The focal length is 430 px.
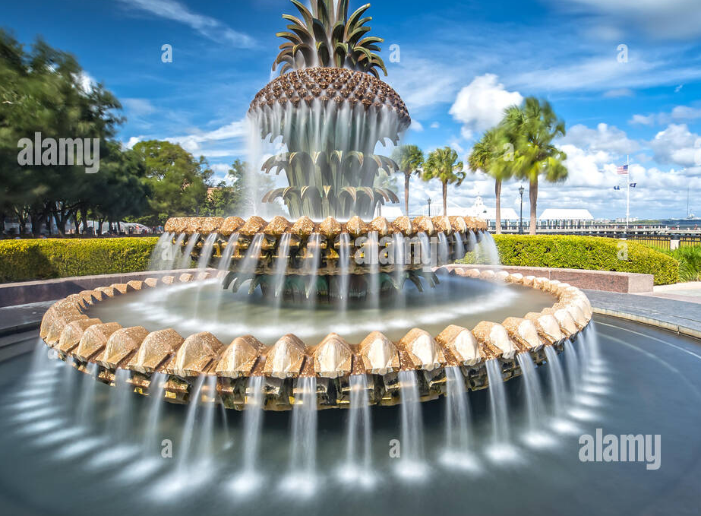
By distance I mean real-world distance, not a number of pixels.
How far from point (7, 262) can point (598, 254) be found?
20.1m

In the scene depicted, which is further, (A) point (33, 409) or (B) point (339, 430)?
(A) point (33, 409)

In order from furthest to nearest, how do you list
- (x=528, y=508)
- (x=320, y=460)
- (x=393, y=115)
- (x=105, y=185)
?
(x=105, y=185), (x=393, y=115), (x=320, y=460), (x=528, y=508)

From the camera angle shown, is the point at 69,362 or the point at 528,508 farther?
the point at 69,362

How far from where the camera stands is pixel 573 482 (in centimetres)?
345

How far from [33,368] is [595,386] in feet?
28.0

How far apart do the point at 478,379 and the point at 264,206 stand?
219 inches

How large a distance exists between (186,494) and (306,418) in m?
1.18

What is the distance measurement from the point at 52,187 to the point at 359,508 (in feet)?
114

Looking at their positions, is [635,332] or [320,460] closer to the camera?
[320,460]

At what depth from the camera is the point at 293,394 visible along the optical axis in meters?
4.20

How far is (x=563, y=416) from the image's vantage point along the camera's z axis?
15.6 ft

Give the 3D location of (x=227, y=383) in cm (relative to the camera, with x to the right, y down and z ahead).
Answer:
(-116, 122, 426)

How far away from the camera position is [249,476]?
385 centimetres

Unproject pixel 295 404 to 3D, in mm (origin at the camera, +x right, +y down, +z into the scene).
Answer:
(-511, 1424, 4187)

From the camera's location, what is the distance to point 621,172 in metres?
32.6

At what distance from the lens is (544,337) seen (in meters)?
4.84

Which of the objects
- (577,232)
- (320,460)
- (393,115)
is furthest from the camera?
(577,232)

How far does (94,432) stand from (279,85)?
5.82m

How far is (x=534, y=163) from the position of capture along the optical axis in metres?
28.0

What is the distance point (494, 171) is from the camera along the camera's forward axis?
1188 inches

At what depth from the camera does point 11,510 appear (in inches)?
140

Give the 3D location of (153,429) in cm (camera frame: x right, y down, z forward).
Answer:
(-210, 187, 482)
